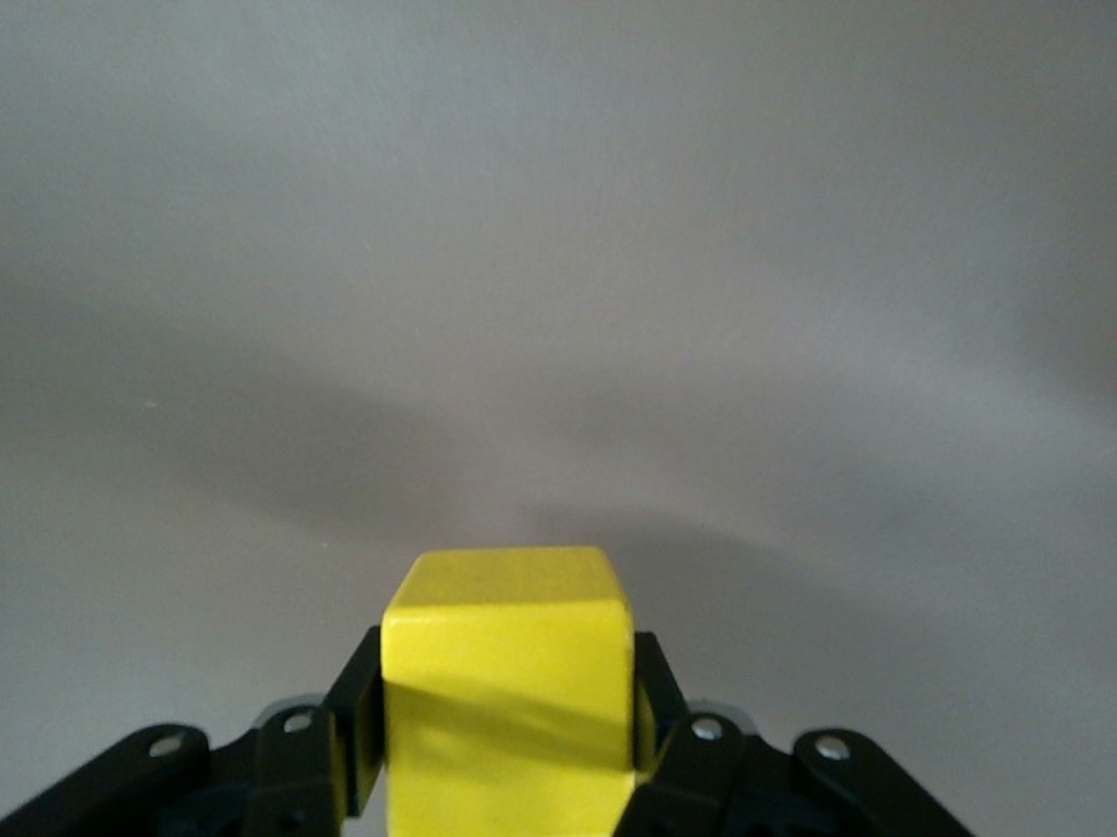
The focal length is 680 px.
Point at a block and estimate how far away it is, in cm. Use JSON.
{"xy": [507, 672], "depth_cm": 13.5}
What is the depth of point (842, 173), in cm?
24.0
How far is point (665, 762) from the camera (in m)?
0.105
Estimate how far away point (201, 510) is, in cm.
28.6
